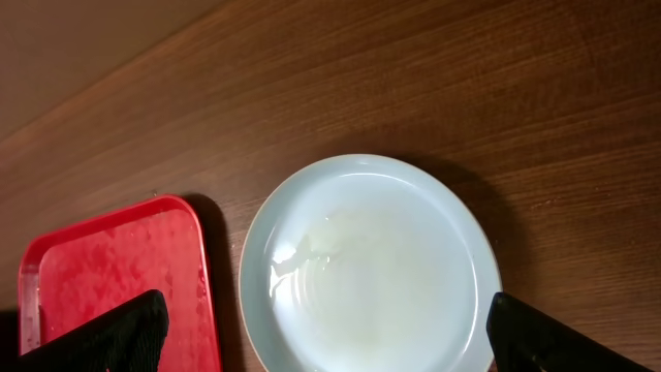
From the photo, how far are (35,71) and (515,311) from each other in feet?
1.632

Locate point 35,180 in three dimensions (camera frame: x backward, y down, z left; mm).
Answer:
(-439, -6, 386)

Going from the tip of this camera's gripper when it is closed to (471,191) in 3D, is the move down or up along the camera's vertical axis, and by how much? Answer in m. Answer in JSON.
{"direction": "up", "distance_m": 0.030}

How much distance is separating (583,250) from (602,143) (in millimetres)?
68

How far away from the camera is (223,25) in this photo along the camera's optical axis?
33.9 cm

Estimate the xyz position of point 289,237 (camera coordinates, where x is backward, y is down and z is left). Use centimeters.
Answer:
(-27.1, 4.2, 3.1)

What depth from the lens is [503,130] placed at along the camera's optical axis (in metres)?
0.229

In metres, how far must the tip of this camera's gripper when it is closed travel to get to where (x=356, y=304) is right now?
0.167

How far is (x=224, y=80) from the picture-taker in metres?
0.331

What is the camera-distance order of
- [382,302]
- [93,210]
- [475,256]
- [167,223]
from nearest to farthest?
[475,256]
[382,302]
[167,223]
[93,210]

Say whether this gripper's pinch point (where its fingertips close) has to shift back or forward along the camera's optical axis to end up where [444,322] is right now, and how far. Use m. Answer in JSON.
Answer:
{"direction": "forward", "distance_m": 0.128}

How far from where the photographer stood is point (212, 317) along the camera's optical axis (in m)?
0.287

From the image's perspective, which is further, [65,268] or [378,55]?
[65,268]

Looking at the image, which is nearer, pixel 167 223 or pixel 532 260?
pixel 532 260

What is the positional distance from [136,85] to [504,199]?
0.392 meters

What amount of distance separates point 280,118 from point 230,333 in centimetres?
19.6

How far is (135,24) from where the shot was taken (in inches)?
13.34

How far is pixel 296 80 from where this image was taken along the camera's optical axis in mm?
298

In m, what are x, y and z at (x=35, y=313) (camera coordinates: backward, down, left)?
(-0.402, 0.156, 0.353)

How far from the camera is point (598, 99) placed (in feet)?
0.689

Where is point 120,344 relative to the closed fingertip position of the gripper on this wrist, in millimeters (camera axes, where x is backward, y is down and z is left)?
(21, 1, 46)

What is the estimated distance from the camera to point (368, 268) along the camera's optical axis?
250 mm

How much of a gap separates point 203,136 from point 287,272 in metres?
0.161

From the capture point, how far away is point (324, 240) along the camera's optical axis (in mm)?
264

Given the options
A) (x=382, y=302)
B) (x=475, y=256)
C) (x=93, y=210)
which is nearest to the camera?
(x=475, y=256)

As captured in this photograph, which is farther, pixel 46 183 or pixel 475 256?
pixel 46 183

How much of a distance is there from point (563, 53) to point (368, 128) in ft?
0.458
